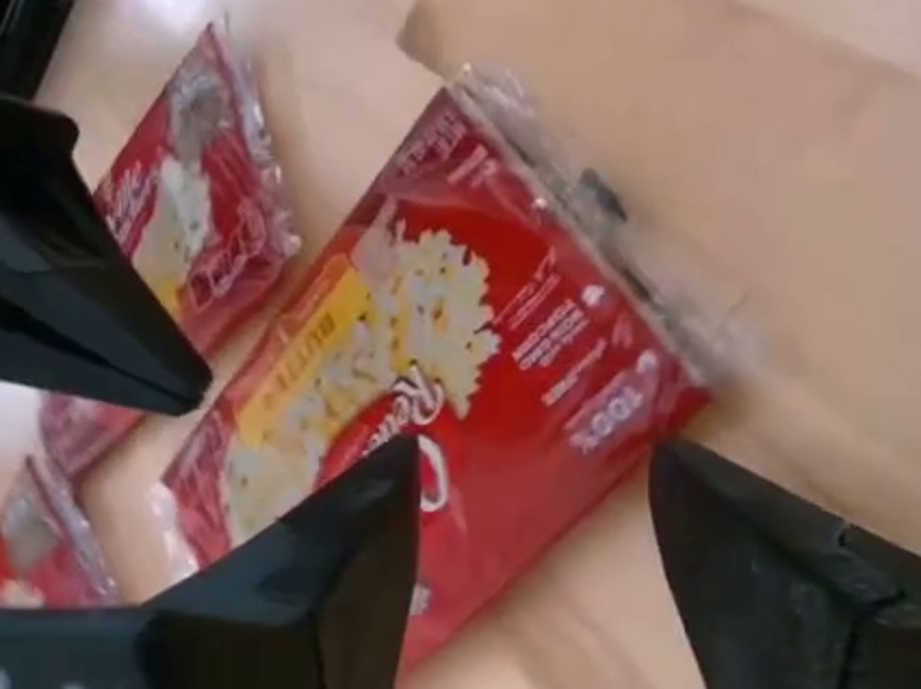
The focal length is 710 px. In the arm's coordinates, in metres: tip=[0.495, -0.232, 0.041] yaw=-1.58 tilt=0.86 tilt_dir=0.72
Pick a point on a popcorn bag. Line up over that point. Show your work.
Popcorn bag: at (44, 570)
Going straight down, the gripper lands at: (613, 483)
Offset right in the picture ≈ -0.241 m
Offset up in the picture ≈ -0.022 m
Picture right, in the arm's axes = (cos(yaw), sin(yaw)) = (cos(-1.58), sin(-1.58)) = (-0.009, -1.000)
Picture up, in the arm's axes = (-sin(yaw), cos(yaw)) = (1.000, -0.009)
Move = offset right × picture right + offset up × picture up = -0.241 × (-0.009, -1.000) + (-0.022) × (1.000, -0.009) = (-0.020, 0.241) m
New position = tip + move = (0.495, -0.232) + (-0.020, 0.241) = (0.475, 0.009) m
Length of the move = √((-0.020)² + 0.241²) = 0.242 m
Lined up to begin with (within 0.02 m)? 0.242 ≥ 0.02, so no
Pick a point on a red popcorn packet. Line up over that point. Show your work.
Red popcorn packet: at (477, 332)
Going straight down, the gripper lands at: (613, 483)
Offset right in the picture ≈ -0.029 m
Offset up in the picture ≈ 0.033 m
Picture right, in the arm's axes = (cos(yaw), sin(yaw)) = (cos(-1.58), sin(-1.58)) = (-0.009, -1.000)
Picture up, in the arm's axes = (-sin(yaw), cos(yaw)) = (1.000, -0.009)
Move = offset right × picture right + offset up × picture up = -0.029 × (-0.009, -1.000) + 0.033 × (1.000, -0.009) = (0.033, 0.029) m
New position = tip + move = (0.495, -0.232) + (0.033, 0.029) = (0.528, -0.203) m
Length of the move = √(0.033² + 0.029²) = 0.044 m
Lined up to begin with (within 0.02 m)? 0.044 ≥ 0.02, so no
